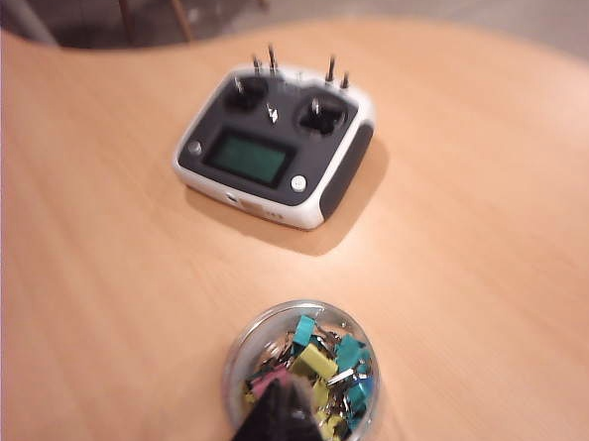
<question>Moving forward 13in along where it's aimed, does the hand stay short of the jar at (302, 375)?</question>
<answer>No.</answer>
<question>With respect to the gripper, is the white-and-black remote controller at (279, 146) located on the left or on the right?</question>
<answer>Left.</answer>
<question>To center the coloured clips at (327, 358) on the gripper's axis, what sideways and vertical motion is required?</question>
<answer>Right by 0.4in and down by 6.5in.</answer>
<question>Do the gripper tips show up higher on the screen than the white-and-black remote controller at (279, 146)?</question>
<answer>No.</answer>
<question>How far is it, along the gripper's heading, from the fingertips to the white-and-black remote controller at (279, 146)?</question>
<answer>12.5in.</answer>
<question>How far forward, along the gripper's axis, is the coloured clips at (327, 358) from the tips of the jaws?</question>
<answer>5.9in.</answer>
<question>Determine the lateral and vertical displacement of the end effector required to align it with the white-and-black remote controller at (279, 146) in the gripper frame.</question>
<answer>Left by 1.5in and down by 3.1in.</answer>
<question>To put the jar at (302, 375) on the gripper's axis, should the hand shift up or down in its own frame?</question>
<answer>Down.</answer>
